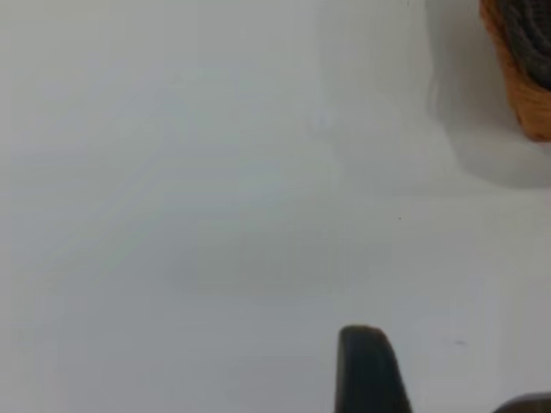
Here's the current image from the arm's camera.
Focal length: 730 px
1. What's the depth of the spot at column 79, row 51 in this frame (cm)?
60.3 centimeters
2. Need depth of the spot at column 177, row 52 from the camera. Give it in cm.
59.8 centimeters
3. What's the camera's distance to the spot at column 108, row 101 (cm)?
57.8 centimeters
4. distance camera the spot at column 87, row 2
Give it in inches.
24.7 inches
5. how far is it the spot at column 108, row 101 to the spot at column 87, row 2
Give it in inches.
4.3 inches
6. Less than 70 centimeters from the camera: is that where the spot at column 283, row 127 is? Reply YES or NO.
YES
